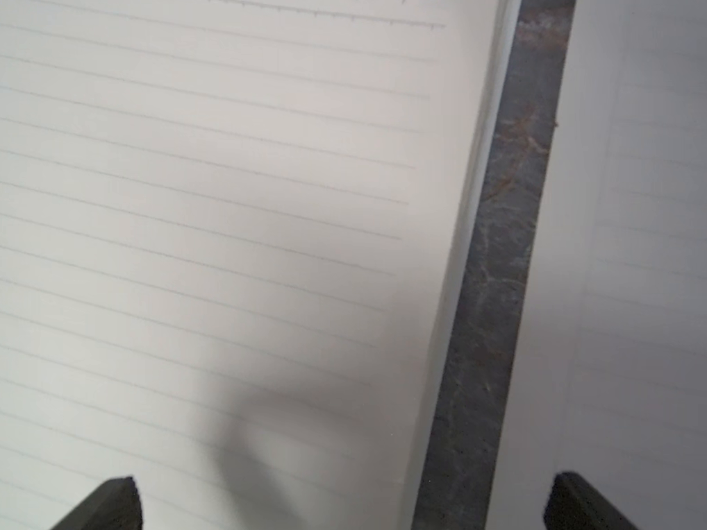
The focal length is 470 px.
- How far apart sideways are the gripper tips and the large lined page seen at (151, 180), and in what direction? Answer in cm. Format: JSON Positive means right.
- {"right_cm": -5.3}
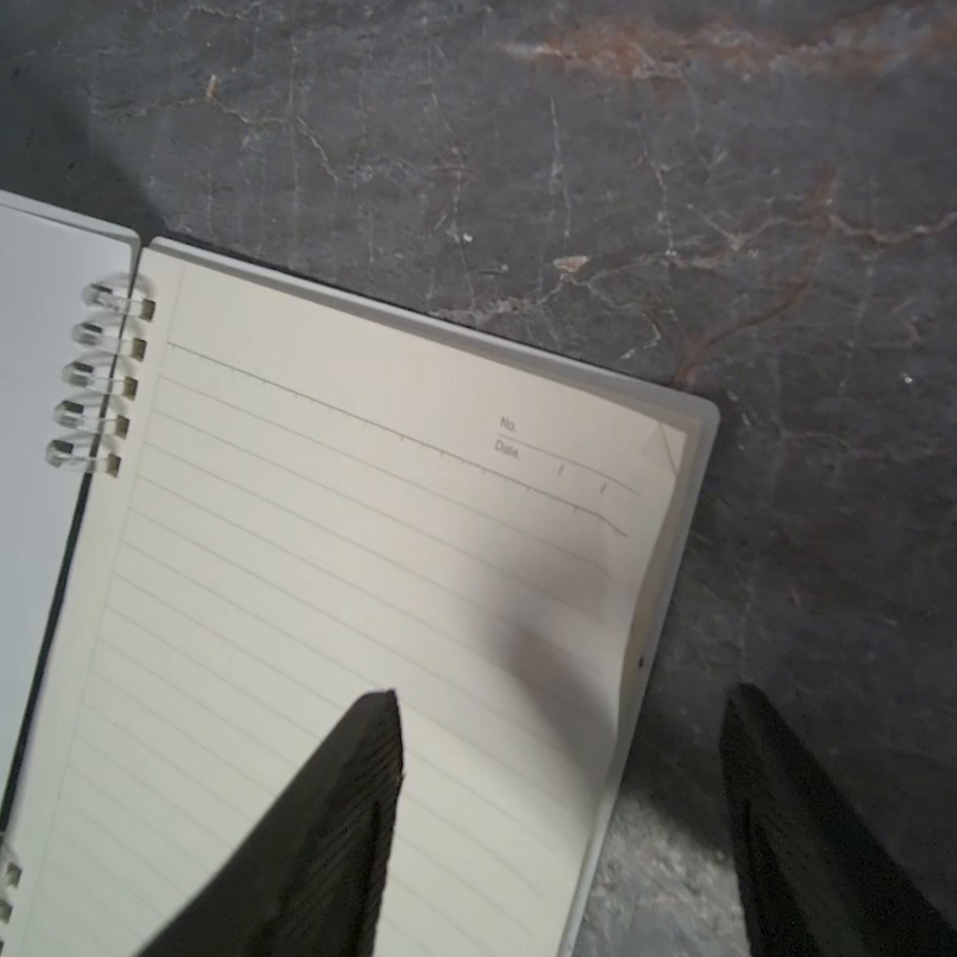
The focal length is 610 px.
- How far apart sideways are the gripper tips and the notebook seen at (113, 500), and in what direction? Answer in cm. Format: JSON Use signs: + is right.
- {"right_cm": -12.0}
